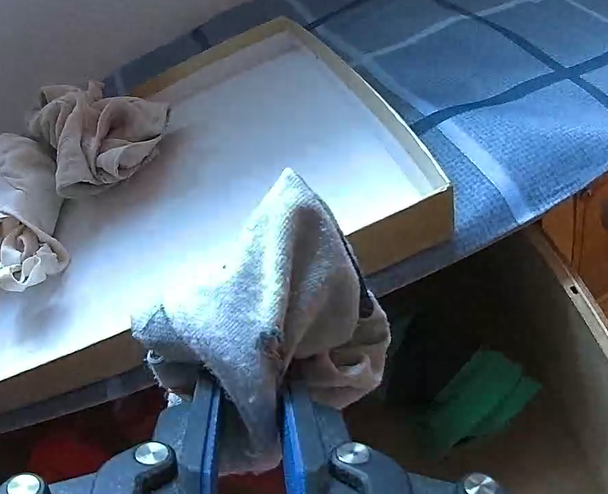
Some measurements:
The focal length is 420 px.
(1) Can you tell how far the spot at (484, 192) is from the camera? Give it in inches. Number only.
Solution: 6.6
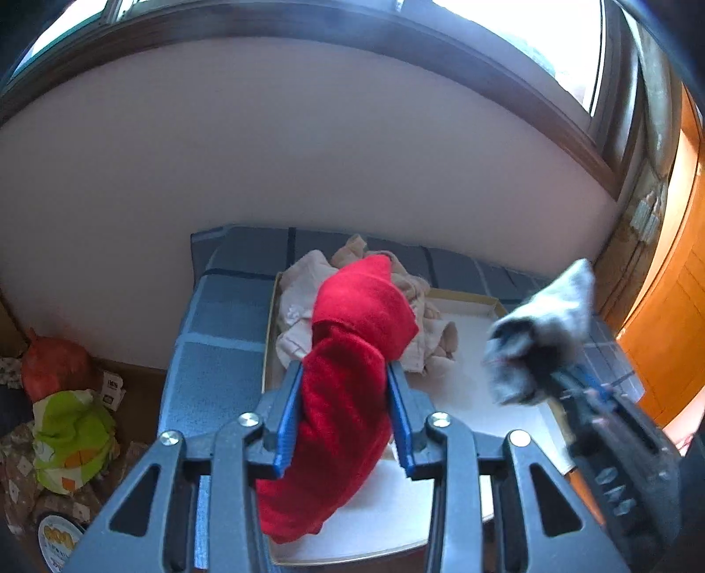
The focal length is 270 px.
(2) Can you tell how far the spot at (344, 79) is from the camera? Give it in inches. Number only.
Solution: 9.8
